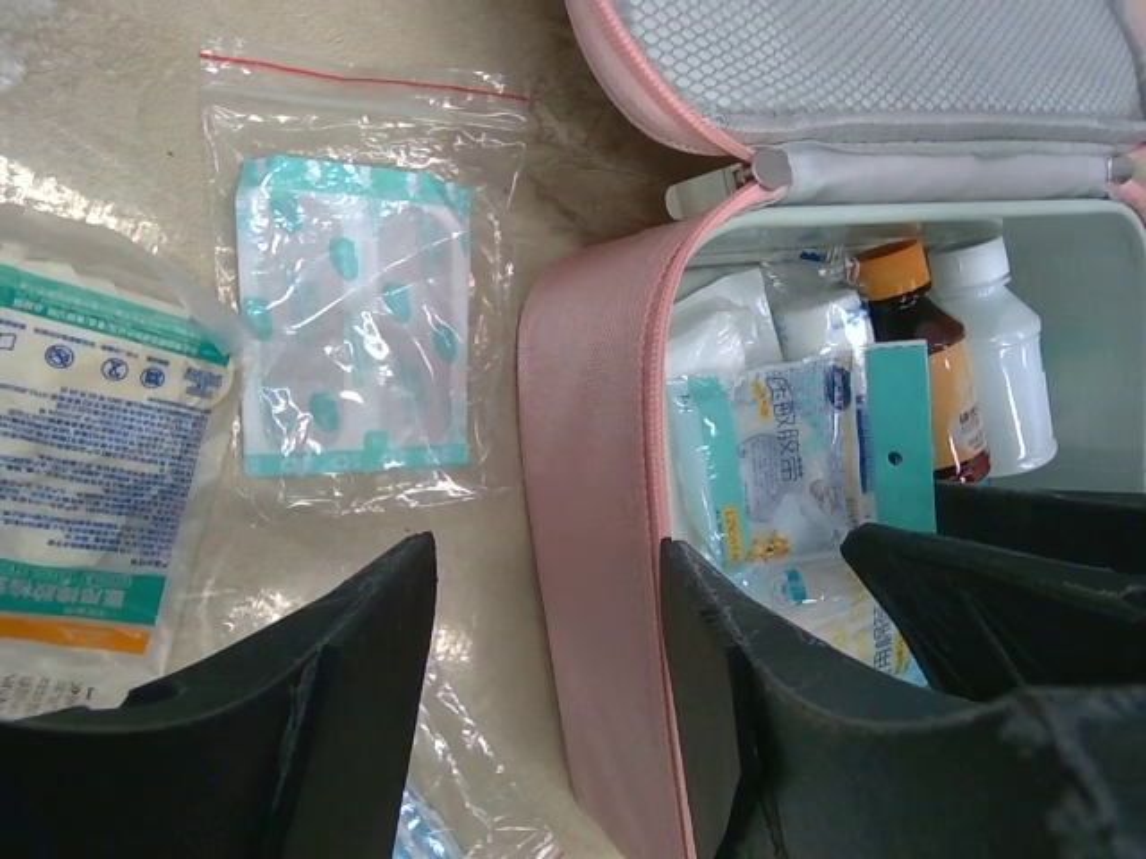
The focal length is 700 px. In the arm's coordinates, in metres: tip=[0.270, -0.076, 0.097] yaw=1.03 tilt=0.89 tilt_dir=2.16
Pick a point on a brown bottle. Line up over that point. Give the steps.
Brown bottle: at (892, 272)
Where the gripper would land: (431, 496)
Offset right in the picture ~ 0.166 m
Offset up in the picture ~ 0.079 m
Picture right, in the arm's axes = (cos(yaw), sin(yaw)) = (cos(1.03), sin(1.03)) = (0.515, 0.857)
Picture up, in the arm's axes = (-sin(yaw), cos(yaw)) = (-0.857, 0.515)
Move = offset right * picture right + offset up * picture up = 0.166 * (0.515, 0.857) + 0.079 * (-0.857, 0.515) = (0.018, 0.183) m
New position = tip + move = (0.270, -0.076) + (0.018, 0.183) = (0.288, 0.107) m
Distance to move = sqrt(0.018**2 + 0.183**2) = 0.184 m
Lined up before the move (within 0.02 m)? 0.184 >= 0.02, so no
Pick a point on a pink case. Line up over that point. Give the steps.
Pink case: at (595, 321)
Where the gripper would land: (431, 496)
Offset right in the picture ~ 0.028 m
Offset up in the picture ~ 0.052 m
Picture right, in the arm's axes = (cos(yaw), sin(yaw)) = (cos(1.03), sin(1.03)) = (0.515, 0.857)
Picture up, in the arm's axes = (-sin(yaw), cos(yaw)) = (-0.857, 0.515)
Move = offset right * picture right + offset up * picture up = 0.028 * (0.515, 0.857) + 0.052 * (-0.857, 0.515) = (-0.030, 0.051) m
New position = tip + move = (0.270, -0.076) + (-0.030, 0.051) = (0.240, -0.025) m
Distance to move = sqrt((-0.030)**2 + 0.051**2) = 0.059 m
Lined up before the move (within 0.02 m)? 0.059 >= 0.02, so no
